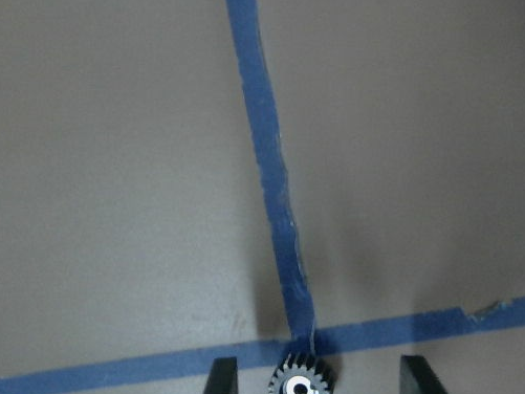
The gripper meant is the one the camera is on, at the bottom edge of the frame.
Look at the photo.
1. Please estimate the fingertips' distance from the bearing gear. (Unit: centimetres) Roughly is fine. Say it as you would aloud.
One centimetre.
